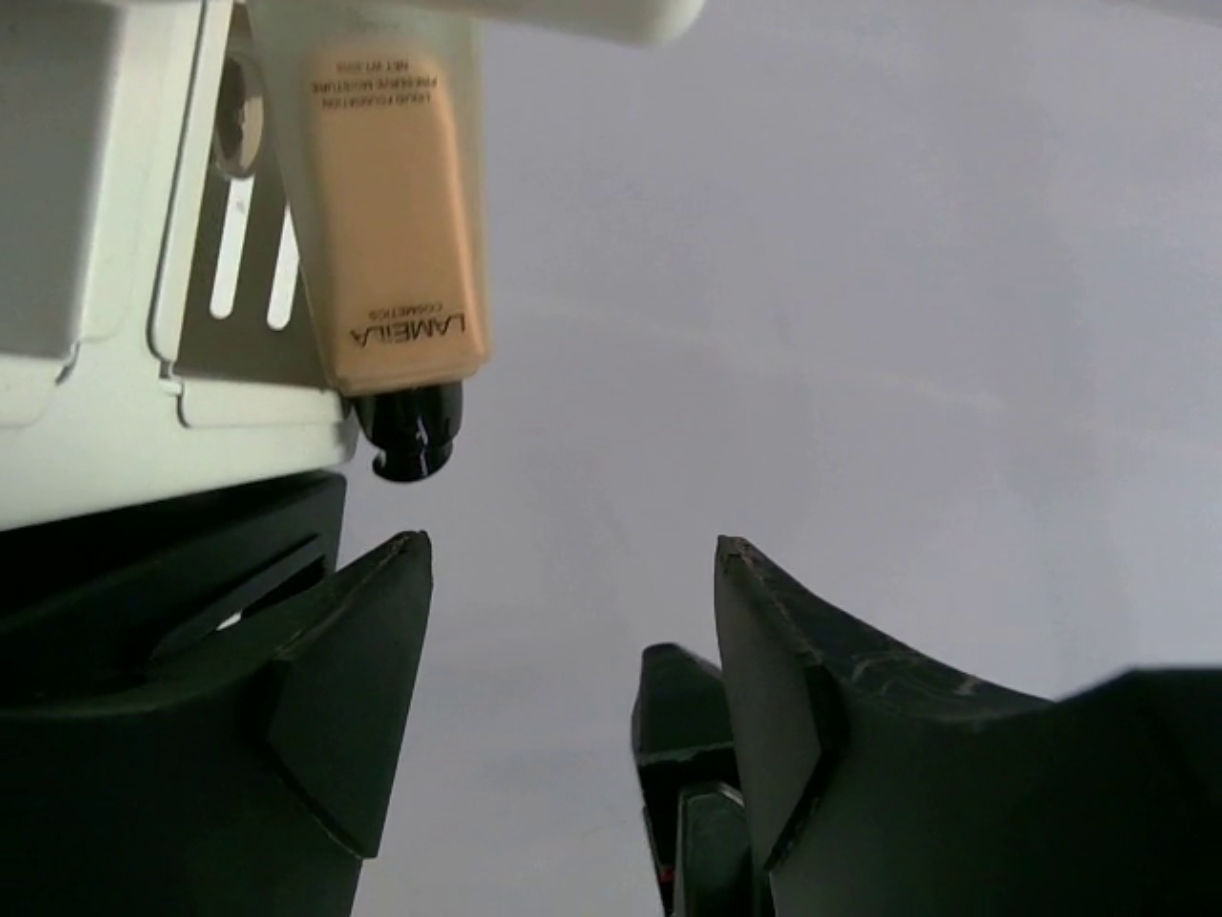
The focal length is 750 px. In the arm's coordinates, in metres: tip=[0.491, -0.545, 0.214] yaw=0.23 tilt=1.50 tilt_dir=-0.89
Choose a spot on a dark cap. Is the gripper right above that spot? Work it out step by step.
Dark cap: at (413, 425)
Spot straight below the gripper: (297, 509)
Offset right in the picture ≈ 0.014 m
Offset up in the picture ≈ -0.018 m (as if seen from straight overhead; perspective puts the point's pixel above the landing spot)
Picture right, in the arm's axes = (cos(yaw), sin(yaw)) = (cos(0.23), sin(0.23)) = (0.974, 0.228)
Picture up, in the arm's axes = (-sin(yaw), cos(yaw)) = (-0.228, 0.974)
Move = offset right * picture right + offset up * picture up = 0.014 * (0.974, 0.228) + (-0.018) * (-0.228, 0.974) = (0.018, -0.014) m
Goal = tip + move = (0.491, -0.545) + (0.018, -0.014) = (0.509, -0.559) m
Length of the move = sqrt(0.018^2 + (-0.014)^2) = 0.023 m
Lined up (within 0.02 m)? 0.023 >= 0.02, so no
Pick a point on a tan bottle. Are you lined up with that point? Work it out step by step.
Tan bottle: at (371, 85)
Spot straight below the gripper: (297, 509)
Offset right in the picture ≈ 0.077 m
Offset up in the picture ≈ -0.001 m
Picture right, in the arm's axes = (cos(yaw), sin(yaw)) = (cos(0.23), sin(0.23)) = (0.974, 0.228)
Picture up, in the arm's axes = (-sin(yaw), cos(yaw)) = (-0.228, 0.974)
Move = offset right * picture right + offset up * picture up = 0.077 * (0.974, 0.228) + (-0.001) * (-0.228, 0.974) = (0.075, 0.017) m
Goal = tip + move = (0.491, -0.545) + (0.075, 0.017) = (0.566, -0.528) m
Length of the move = sqrt(0.075^2 + 0.017^2) = 0.077 m
Lined up (within 0.02 m)? 0.077 >= 0.02, so no
